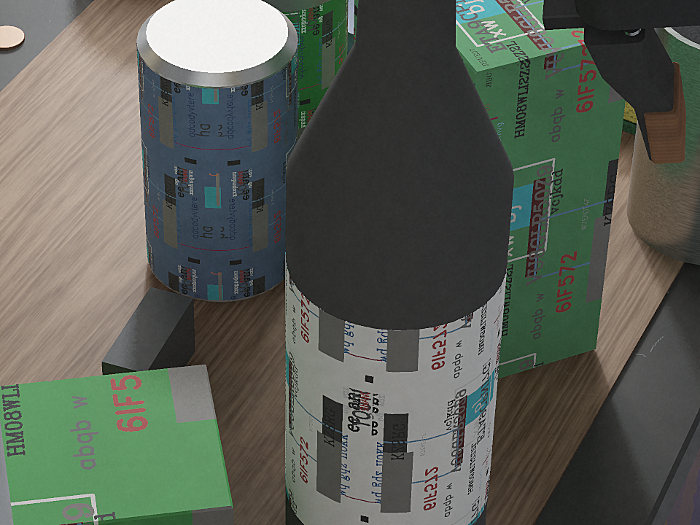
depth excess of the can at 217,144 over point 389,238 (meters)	0.20
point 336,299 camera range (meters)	0.76
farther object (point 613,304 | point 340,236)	point 613,304
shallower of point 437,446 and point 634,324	point 437,446
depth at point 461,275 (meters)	0.75
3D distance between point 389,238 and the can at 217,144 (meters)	0.21
